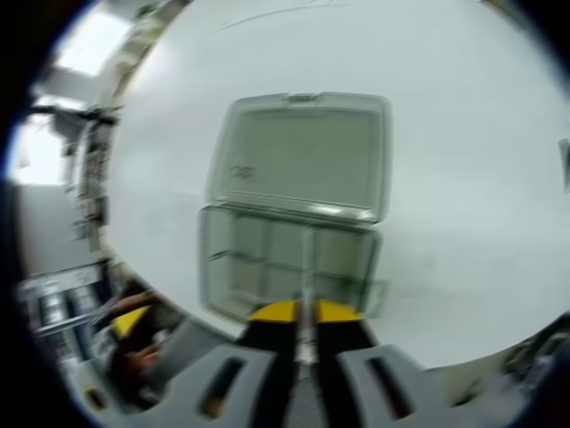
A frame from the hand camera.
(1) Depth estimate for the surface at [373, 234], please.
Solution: About 13.2 centimeters.
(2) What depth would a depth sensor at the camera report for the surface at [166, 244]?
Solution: About 25.3 centimeters.
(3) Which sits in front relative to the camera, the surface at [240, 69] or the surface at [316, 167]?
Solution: The surface at [316, 167].
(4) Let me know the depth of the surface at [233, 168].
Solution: About 17.9 centimeters.
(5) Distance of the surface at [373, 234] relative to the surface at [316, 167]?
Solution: About 7.7 centimeters.
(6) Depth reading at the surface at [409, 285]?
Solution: About 16.5 centimeters.
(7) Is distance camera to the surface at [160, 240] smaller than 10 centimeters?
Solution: No.
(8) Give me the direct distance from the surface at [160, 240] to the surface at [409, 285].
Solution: About 37.0 centimeters.
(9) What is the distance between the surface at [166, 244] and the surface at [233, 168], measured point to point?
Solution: About 19.7 centimeters.
